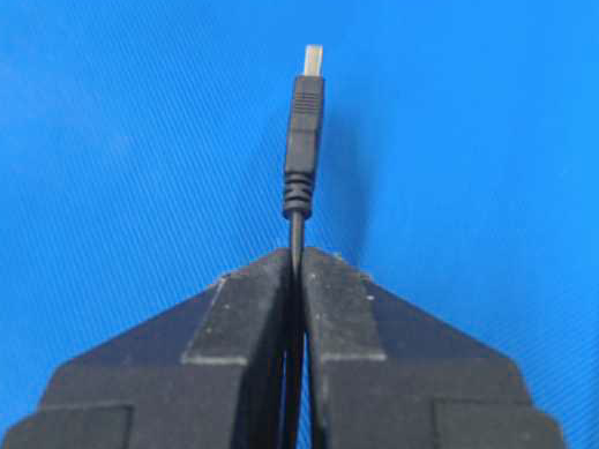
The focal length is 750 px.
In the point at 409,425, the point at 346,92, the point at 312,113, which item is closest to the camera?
the point at 409,425

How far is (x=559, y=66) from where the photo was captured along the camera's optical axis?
0.198 metres

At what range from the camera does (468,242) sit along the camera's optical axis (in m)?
0.180

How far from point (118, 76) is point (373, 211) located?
0.076 m

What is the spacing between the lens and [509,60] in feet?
0.651

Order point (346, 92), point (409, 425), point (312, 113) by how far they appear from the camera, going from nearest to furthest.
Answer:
point (409, 425) → point (312, 113) → point (346, 92)

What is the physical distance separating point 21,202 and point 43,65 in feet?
0.134

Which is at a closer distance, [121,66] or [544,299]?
[544,299]

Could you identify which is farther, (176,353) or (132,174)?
(132,174)

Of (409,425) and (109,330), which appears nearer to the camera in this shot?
(409,425)

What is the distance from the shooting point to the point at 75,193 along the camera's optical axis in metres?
0.184

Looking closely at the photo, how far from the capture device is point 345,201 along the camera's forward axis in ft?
0.602

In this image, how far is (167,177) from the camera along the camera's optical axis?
18.6 centimetres

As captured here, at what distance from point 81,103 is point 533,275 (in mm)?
121

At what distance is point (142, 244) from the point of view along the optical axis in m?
0.179

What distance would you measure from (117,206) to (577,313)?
0.368 ft

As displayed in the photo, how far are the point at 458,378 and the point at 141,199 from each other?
12.2cm

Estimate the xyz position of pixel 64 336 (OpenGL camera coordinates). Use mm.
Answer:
(-53, -25, -169)

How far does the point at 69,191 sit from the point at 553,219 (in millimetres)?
118

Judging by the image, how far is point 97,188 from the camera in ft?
0.604

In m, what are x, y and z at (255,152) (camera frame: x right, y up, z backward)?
(-0.011, 0.018, -0.189)

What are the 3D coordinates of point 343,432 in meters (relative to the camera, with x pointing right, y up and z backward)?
(0.004, -0.019, -0.070)

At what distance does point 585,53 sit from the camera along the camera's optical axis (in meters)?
0.199
